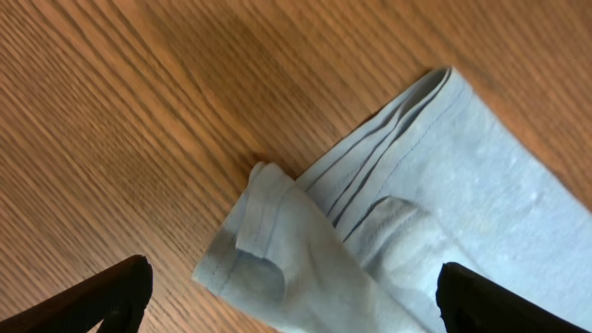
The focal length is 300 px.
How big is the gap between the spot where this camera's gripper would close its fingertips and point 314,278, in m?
0.07

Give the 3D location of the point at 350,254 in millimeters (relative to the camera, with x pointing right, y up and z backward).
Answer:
(28, -47, -162)

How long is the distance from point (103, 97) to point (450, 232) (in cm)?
19.8

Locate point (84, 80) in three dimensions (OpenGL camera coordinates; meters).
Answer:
(-0.107, 0.044, -0.149)

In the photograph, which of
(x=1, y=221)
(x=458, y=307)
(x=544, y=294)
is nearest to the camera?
(x=458, y=307)

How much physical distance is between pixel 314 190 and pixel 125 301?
9.9 cm

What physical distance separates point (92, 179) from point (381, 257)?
0.16 m

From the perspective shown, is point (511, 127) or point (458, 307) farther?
point (511, 127)

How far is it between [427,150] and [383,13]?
0.251 ft

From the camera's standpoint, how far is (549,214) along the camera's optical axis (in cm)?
17.0

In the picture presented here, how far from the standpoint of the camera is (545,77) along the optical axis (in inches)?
6.55

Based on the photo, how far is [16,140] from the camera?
149 millimetres

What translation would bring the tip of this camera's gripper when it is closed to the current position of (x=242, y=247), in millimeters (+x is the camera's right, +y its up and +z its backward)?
(-28, -8, -63)

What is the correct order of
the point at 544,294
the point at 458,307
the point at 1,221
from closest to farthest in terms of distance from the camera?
the point at 458,307
the point at 1,221
the point at 544,294

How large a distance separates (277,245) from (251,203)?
0.03 metres

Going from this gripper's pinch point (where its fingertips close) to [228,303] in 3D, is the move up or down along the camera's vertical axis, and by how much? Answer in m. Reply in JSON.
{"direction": "down", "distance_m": 0.039}

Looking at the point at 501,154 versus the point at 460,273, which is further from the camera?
the point at 501,154

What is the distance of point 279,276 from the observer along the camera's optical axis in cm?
16.0

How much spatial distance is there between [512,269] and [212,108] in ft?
0.62

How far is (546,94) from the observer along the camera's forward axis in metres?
0.17

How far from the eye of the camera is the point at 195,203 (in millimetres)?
156

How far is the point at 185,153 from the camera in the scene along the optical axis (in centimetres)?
15.4

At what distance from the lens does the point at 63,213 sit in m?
0.15

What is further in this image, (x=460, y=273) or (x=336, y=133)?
(x=336, y=133)

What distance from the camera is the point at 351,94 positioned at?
0.16m

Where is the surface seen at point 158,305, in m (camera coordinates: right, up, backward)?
(-0.074, -0.073, -0.158)

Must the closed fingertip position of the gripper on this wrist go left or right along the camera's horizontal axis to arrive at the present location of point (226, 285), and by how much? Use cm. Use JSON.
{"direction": "left", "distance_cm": 3.7}
